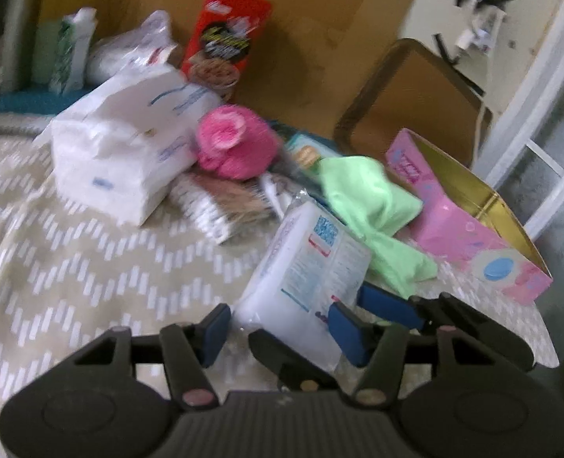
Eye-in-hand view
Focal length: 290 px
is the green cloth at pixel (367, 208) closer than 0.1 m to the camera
nope
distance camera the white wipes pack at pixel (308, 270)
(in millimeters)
163
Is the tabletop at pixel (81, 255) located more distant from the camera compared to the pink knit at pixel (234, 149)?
nope
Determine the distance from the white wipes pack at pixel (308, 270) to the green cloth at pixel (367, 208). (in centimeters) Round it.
12
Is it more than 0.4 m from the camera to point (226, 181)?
nope
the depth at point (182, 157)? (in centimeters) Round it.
21
